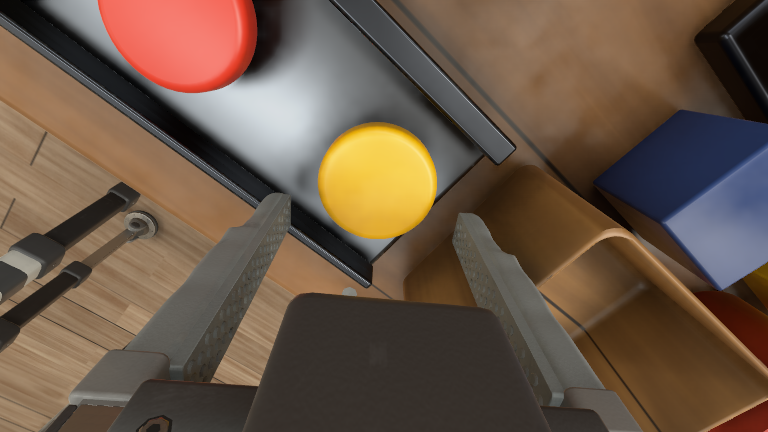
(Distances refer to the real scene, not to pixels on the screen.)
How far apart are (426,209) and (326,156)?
50 mm

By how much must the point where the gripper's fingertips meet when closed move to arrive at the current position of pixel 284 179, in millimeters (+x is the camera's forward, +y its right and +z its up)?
(19, -50, 21)

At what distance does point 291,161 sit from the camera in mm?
183

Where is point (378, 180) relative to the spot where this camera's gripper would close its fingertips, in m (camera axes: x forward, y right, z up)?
(-0.019, 0.002, 0.017)

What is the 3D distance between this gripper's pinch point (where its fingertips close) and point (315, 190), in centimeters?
4.3

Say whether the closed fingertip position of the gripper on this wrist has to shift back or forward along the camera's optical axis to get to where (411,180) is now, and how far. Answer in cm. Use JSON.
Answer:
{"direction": "back", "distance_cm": 1.9}

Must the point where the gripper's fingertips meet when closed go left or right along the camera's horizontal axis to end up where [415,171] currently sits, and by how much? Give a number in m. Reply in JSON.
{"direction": "right", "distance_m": 0.018}

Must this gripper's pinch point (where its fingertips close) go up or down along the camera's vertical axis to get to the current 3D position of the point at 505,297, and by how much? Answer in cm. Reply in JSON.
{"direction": "down", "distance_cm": 2.5}

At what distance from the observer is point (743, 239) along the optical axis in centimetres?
16.3

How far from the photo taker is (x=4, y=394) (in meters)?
1.43

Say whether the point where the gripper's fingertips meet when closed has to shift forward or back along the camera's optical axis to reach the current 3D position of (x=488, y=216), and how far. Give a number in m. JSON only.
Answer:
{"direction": "forward", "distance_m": 0.030}

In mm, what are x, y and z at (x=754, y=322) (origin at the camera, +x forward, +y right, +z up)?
(214, 232, -67)

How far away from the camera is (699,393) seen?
185mm

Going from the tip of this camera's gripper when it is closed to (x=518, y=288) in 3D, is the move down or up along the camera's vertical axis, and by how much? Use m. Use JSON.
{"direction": "down", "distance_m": 0.022}

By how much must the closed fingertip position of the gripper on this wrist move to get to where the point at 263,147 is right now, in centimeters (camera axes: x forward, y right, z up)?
(1.1, -5.9, 3.7)

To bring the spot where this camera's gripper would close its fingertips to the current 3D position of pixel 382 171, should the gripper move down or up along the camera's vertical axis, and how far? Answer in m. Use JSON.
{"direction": "up", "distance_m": 0.021}

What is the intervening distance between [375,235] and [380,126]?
0.05 metres

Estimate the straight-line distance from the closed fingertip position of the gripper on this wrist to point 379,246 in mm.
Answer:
40

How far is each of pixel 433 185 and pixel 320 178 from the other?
50 millimetres

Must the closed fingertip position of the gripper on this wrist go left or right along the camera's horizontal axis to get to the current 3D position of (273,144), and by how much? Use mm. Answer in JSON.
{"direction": "left", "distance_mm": 53}
